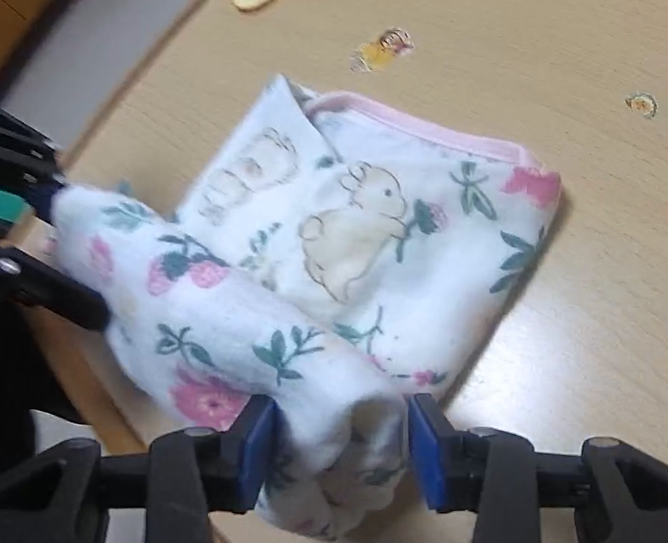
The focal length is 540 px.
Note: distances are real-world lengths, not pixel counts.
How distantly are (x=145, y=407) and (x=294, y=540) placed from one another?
10.1cm

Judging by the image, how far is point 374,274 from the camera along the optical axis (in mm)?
199

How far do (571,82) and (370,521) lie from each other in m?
0.205

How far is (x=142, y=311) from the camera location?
0.180m

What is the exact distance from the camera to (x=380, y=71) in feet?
0.891

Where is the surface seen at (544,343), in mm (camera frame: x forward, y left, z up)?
(188, -76, -26)

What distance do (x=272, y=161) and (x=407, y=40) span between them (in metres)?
0.103

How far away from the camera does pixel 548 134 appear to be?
0.218 meters

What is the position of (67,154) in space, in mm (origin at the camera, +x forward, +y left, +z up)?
(368, 198, 87)

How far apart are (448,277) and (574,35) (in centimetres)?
14.4

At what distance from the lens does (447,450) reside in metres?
0.102

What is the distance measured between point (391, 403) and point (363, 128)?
148mm

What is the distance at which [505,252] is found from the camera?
0.619 feet

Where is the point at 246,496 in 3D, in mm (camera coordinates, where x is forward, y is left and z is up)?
(97, 17, -42)

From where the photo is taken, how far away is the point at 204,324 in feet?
0.531

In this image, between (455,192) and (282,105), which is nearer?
(455,192)

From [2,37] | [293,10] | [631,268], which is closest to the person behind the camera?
[631,268]

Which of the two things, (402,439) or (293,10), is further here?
(293,10)

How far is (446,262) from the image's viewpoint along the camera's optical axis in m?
0.195

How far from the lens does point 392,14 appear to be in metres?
0.286

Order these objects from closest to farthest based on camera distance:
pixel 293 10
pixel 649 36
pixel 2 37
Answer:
pixel 649 36 < pixel 293 10 < pixel 2 37

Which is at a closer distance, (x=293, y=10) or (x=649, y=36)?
(x=649, y=36)

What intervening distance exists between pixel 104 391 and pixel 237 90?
18.9 cm
